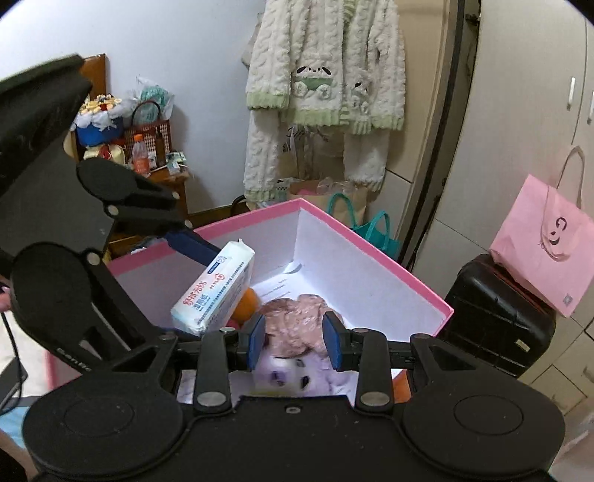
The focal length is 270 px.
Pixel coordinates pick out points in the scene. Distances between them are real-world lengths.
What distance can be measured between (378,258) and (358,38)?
0.83m

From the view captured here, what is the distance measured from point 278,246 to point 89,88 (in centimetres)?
26.8

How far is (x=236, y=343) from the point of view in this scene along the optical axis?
0.10 m

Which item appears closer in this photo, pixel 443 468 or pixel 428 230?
pixel 443 468

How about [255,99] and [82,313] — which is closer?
[82,313]

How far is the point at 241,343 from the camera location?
0.338 feet

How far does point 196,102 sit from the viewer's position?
1.13m

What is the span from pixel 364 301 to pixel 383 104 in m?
0.81

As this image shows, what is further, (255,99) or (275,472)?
(255,99)

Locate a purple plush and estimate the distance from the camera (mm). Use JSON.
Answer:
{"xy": [293, 375], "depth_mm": 223}

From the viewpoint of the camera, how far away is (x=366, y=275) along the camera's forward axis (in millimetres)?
269

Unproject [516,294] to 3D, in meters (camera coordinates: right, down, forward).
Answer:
(0.601, 0.097, 0.559)

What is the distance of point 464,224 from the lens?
0.78 meters

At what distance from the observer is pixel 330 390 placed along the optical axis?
226 mm

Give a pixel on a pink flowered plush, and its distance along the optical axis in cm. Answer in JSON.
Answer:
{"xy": [297, 312], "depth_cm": 23.7}

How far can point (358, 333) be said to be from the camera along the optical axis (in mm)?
104

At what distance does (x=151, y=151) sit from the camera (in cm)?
93.9

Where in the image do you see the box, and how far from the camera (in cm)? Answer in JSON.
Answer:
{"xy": [371, 252], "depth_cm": 25.6}

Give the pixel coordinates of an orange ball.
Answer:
(247, 302)

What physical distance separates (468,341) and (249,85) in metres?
0.97

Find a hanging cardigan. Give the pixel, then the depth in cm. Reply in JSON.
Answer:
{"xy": [326, 74], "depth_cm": 68.9}

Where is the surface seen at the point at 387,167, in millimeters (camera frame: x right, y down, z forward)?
(403, -384, 1083)
